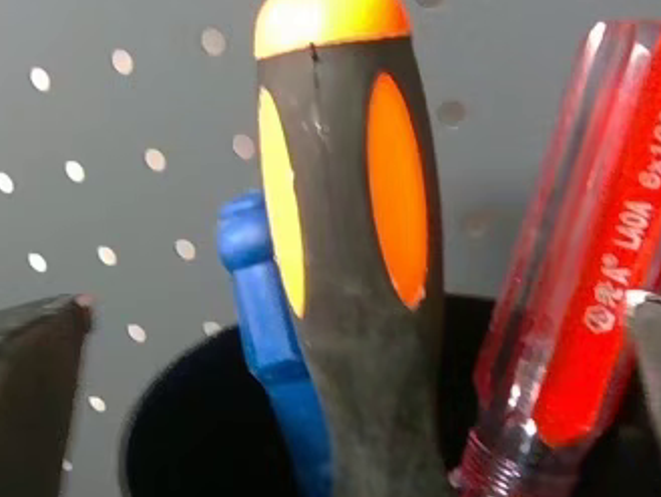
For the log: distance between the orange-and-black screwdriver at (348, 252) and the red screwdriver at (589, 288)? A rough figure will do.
0.04 m
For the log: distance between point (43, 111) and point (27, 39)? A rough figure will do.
0.02 m
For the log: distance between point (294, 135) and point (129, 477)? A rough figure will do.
0.06 m
